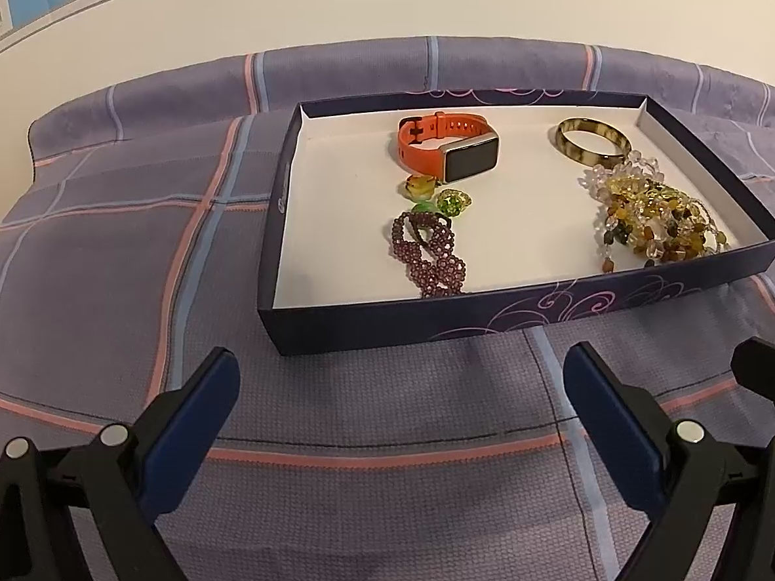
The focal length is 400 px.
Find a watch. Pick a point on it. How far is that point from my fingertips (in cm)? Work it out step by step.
Where the fingertips would meet: at (399, 340), depth ≈ 13.1 cm
Watch: at (471, 155), depth ≈ 23.8 cm
Forward = object depth - fingertip depth = 23.8 - 13.1 = 10.7 cm
Right of the fingertips ≈ 4.4 cm
Down from the fingertips ≈ -8.3 cm
Straight-line distance = √(forward² + right² + down²) = √(10.7² + 4.4² + (-8.3)²) = 14.2 cm
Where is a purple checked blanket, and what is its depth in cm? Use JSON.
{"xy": [414, 505], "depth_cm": 11.6}
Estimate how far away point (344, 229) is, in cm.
21.7
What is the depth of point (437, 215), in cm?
20.6
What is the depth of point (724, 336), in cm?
15.4
